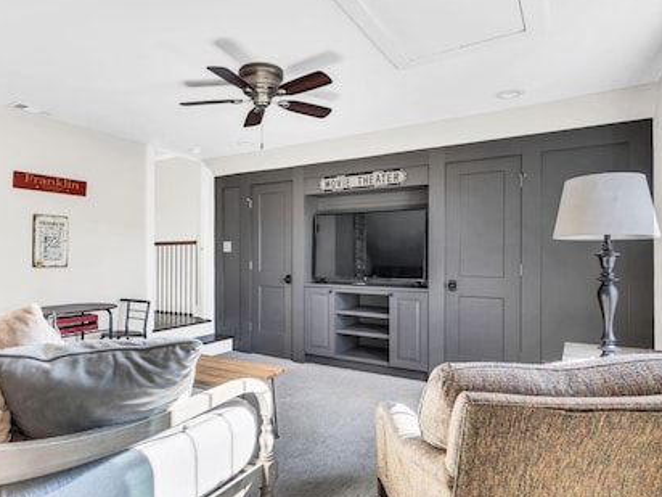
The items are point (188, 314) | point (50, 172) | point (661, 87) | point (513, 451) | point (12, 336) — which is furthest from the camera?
point (188, 314)

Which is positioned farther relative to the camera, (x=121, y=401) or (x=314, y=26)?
(x=314, y=26)

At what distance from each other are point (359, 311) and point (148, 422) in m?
3.84

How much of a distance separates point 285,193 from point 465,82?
250cm

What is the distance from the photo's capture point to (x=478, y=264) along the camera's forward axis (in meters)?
4.34

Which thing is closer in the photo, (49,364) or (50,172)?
(49,364)

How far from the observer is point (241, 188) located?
575cm

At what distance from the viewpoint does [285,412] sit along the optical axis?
339cm

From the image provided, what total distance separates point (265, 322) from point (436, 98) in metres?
3.17

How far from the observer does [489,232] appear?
14.1ft

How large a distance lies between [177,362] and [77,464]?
0.35 metres

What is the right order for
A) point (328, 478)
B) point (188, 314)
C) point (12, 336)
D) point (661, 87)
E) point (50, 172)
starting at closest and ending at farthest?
point (12, 336) → point (328, 478) → point (661, 87) → point (50, 172) → point (188, 314)

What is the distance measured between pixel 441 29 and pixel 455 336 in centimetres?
273

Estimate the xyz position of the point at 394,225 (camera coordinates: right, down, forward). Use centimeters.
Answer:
(66, -23, 491)

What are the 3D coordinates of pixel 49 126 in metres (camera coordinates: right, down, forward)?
(-2.73, -1.17, 4.27)

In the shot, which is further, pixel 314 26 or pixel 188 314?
pixel 188 314

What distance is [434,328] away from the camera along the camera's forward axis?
4.48 m

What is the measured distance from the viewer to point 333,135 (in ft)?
16.6

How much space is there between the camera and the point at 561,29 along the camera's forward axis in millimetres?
2839

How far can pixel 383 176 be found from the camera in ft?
15.9

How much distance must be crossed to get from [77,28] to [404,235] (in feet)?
11.0

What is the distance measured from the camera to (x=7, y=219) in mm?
3921

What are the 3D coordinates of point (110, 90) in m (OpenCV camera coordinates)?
(-1.78, -1.26, 3.60)
